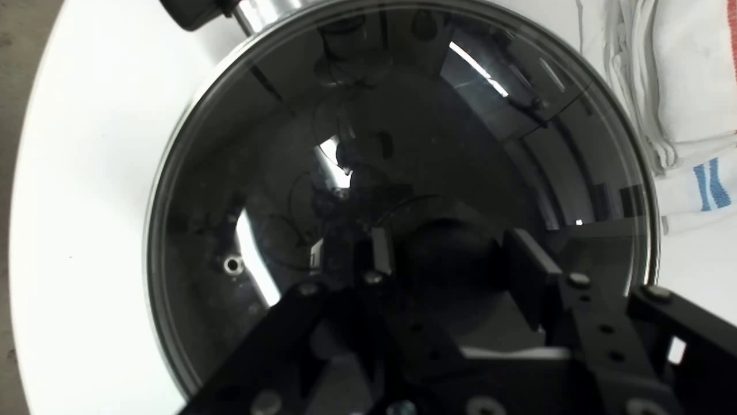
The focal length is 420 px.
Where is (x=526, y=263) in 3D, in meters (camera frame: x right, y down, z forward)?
(0.055, 0.019, 0.147)

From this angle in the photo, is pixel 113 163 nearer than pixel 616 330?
No

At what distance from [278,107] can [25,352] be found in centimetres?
25.9

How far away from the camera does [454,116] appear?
0.201 m

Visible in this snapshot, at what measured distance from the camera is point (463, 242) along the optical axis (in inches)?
6.02

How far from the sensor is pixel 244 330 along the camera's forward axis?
197mm

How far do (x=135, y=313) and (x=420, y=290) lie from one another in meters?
0.240

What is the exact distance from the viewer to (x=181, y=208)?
0.196m

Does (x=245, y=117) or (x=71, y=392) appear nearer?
(x=245, y=117)

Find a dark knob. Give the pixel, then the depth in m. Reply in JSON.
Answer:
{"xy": [449, 254], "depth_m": 0.152}

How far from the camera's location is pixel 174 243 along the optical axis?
19.5 cm

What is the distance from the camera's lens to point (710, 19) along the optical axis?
0.954ft

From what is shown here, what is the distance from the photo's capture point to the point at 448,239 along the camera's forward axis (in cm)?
15.3

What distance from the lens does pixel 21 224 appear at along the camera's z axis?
0.282 meters

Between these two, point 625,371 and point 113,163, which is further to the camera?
point 113,163

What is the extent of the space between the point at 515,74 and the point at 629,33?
0.523 feet

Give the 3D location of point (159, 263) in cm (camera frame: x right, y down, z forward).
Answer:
(-9.5, 2.5, 19.2)

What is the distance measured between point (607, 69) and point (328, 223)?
0.258m
